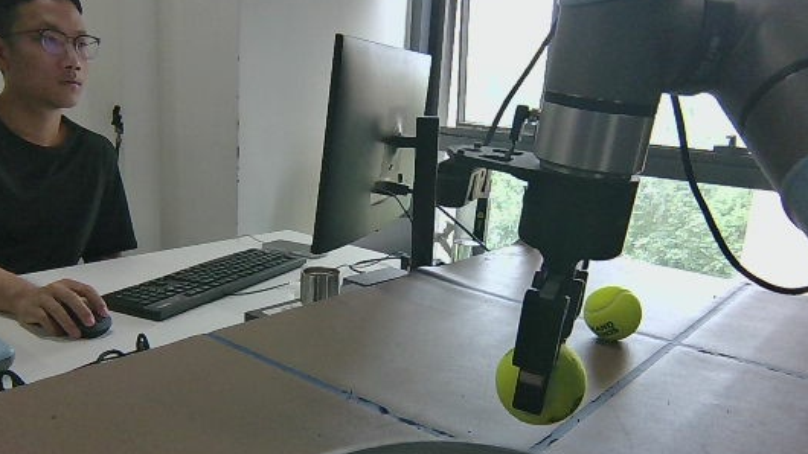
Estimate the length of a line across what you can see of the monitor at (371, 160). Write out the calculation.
True size ≈ 31.5 cm
Edge pixels: (363, 239), (385, 45)
Size in the image = sqrt((385 - 363)^2 + (239 - 45)^2) = 195 px
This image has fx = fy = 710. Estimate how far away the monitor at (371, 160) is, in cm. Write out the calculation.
Depth = focal length * true size / size in the image = 710 * 31.5 / 195 = 114.7 cm
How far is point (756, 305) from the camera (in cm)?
104.8
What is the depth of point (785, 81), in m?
0.389
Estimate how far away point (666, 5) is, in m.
0.374
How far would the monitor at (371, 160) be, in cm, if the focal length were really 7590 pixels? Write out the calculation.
Depth = focal length * true size / size in the image = 7590 * 31.5 / 195 = 1226.1 cm
